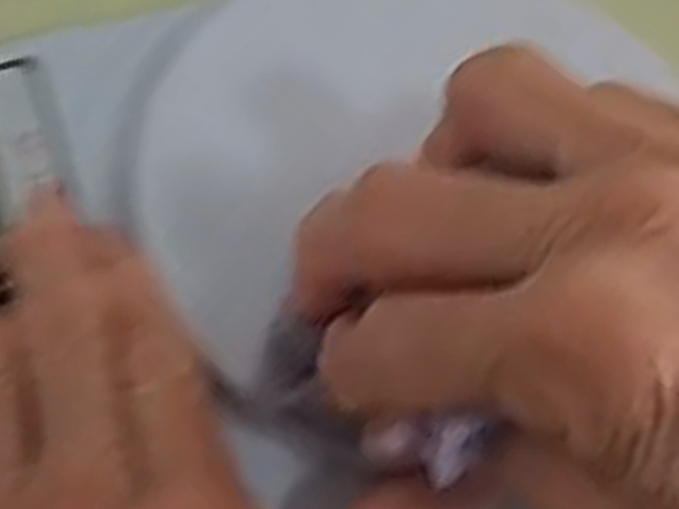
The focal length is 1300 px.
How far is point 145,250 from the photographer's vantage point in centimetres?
30.4

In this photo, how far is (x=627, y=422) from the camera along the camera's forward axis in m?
0.214

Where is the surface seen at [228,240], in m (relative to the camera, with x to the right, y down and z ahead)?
(-0.026, -0.003, 0.306)

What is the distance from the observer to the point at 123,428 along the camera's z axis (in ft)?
0.880

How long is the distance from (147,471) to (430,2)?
14.7 centimetres

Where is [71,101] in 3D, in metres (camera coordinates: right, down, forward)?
(-0.070, -0.039, 0.332)

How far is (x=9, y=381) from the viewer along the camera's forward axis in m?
0.274

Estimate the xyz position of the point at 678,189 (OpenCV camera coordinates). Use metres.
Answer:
(0.057, -0.011, 0.227)

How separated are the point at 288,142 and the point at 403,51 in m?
0.039

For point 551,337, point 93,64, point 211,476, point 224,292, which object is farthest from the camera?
point 93,64

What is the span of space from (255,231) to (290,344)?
0.116 feet

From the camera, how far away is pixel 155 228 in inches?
12.09

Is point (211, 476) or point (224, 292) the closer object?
point (211, 476)

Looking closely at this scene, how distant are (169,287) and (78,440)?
0.047 metres

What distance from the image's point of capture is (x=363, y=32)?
332 millimetres

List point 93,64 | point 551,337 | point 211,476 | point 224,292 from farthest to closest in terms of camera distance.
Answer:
point 93,64
point 224,292
point 211,476
point 551,337

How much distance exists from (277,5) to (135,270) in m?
0.085

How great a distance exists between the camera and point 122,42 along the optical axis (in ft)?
1.110

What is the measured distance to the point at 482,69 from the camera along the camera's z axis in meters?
0.260

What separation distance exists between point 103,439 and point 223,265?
5.5cm

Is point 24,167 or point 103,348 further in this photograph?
point 24,167

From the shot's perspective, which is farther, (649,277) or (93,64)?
(93,64)

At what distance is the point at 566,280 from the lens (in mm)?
217
